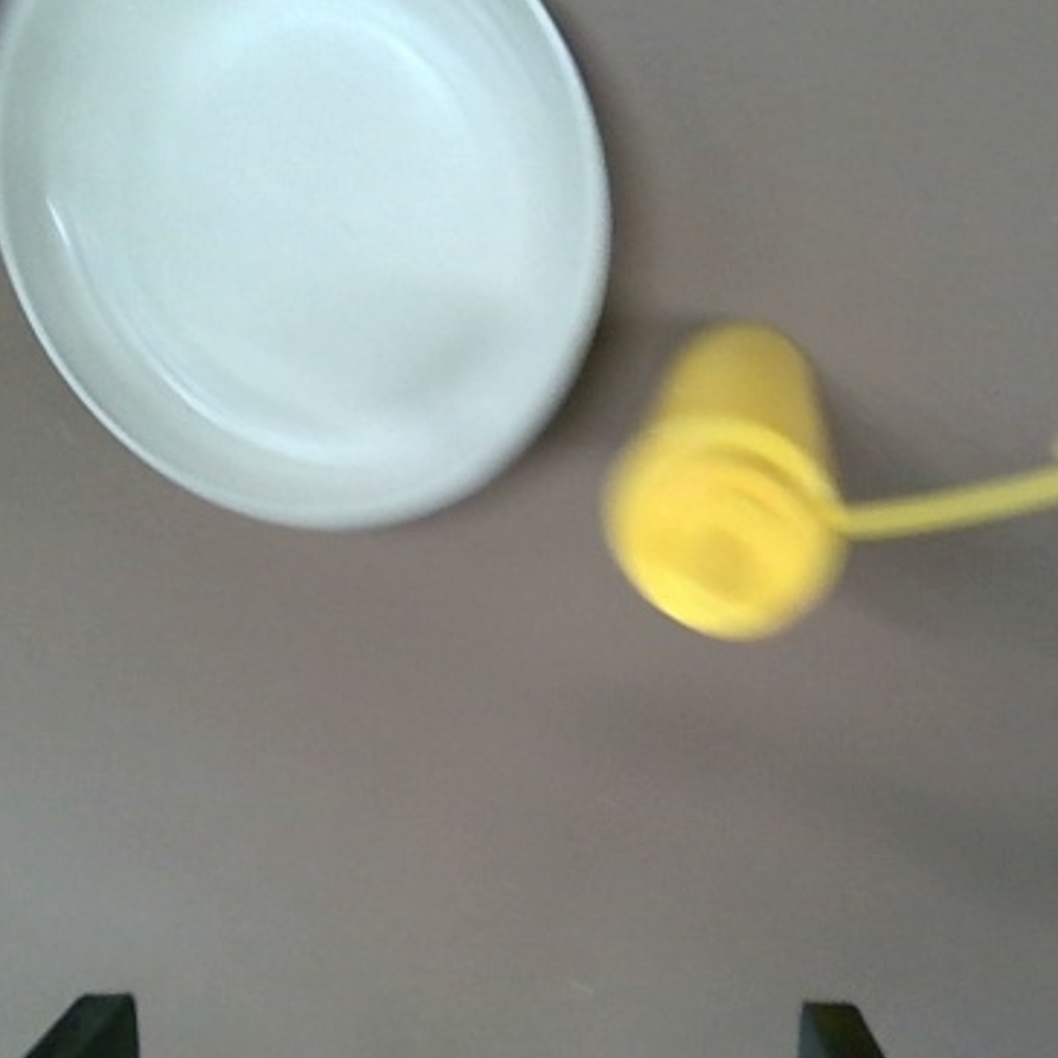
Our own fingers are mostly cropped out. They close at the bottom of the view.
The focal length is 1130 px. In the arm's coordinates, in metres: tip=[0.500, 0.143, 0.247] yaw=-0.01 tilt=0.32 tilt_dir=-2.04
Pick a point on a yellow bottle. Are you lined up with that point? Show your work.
Yellow bottle: pixel (722, 513)
Spot straight below the gripper: (621, 507)
Offset right in the image ≈ 0.033 m
Offset up in the image ≈ 0.043 m
Image right, in the arm's axes = (cos(yaw), sin(yaw)) = (cos(-0.01), sin(-0.01)) = (1.000, -0.010)
Image up, in the arm's axes = (-sin(yaw), cos(yaw)) = (0.010, 1.000)
Move = offset right · image right + offset up · image up = 0.033 · (1.000, -0.010) + 0.043 · (0.010, 1.000) = (0.033, 0.043) m
New position = tip + move = (0.500, 0.143) + (0.033, 0.043) = (0.533, 0.186) m
Length of the move = √(0.033² + 0.043²) = 0.054 m
Lined up (within 0.02 m)? 0.054 ≥ 0.02, so no
